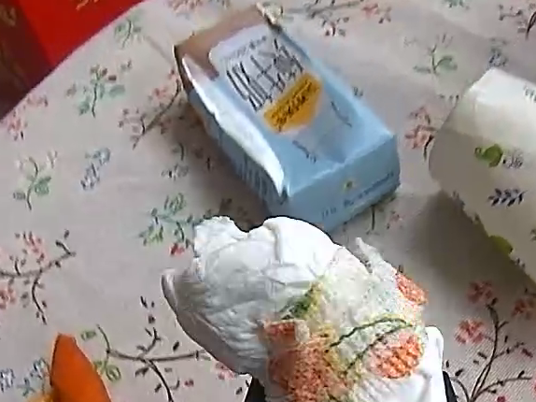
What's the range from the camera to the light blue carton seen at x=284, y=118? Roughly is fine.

9 in

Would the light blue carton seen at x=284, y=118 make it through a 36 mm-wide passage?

no

